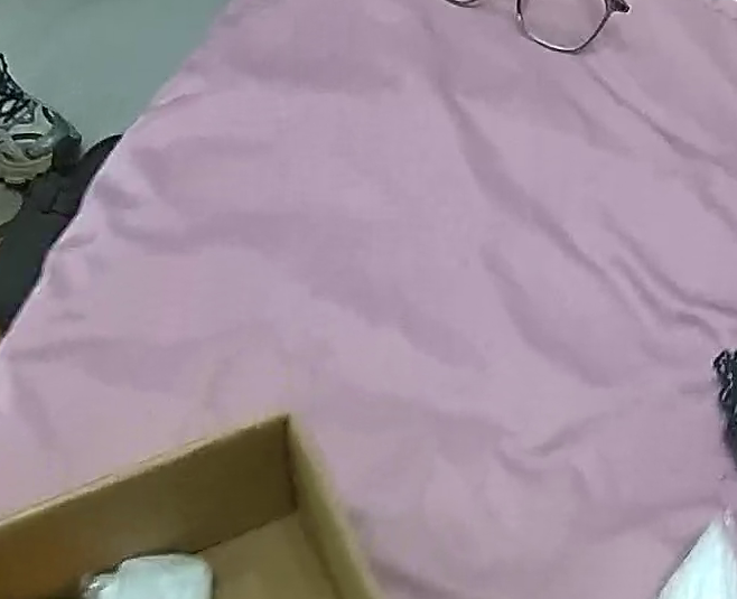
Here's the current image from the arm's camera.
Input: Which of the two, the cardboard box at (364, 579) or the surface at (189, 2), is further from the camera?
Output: The surface at (189, 2).
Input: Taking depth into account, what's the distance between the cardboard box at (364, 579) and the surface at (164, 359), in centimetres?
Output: Approx. 17.5 centimetres.
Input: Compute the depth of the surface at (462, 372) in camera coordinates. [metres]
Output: Approx. 0.379 metres.
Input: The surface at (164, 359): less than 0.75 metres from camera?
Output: Yes.
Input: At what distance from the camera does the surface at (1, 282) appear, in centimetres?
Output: Approx. 89.2 centimetres.
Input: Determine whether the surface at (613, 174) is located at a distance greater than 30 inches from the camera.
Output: No.
